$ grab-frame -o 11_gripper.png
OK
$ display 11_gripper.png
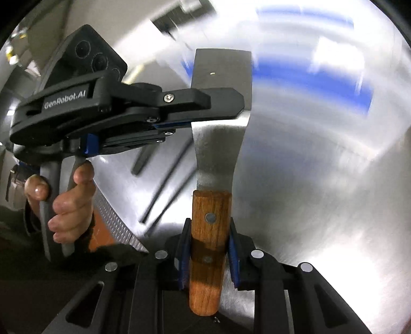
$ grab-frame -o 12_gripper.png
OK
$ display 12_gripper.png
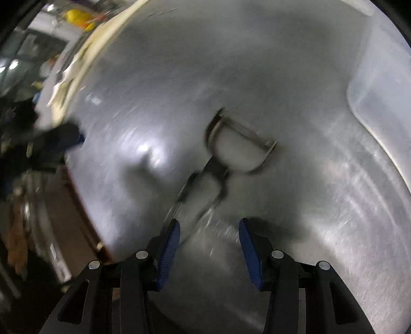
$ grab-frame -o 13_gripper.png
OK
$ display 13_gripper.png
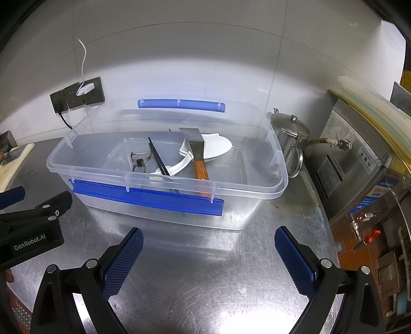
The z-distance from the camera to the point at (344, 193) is 25 centimetres.
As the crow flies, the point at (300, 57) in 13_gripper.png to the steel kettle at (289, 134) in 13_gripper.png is 21 centimetres.
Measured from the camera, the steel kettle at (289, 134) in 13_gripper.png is 25 centimetres away.
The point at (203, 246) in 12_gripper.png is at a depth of 12 centimetres.
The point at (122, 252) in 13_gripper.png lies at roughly 8 centimetres from the camera.
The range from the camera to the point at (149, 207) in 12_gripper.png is 14 centimetres.
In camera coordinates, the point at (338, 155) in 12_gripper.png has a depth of 9 centimetres.
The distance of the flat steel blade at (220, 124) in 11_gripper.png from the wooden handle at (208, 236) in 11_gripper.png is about 6 centimetres.
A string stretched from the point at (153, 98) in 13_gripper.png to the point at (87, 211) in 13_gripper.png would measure 30 centimetres.
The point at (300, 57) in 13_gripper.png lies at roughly 26 centimetres from the camera.
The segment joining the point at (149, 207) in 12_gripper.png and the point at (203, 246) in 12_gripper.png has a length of 6 centimetres.
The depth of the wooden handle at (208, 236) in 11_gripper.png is 9 centimetres.
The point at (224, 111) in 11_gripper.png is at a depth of 9 centimetres.
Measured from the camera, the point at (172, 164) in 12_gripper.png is 14 centimetres away.
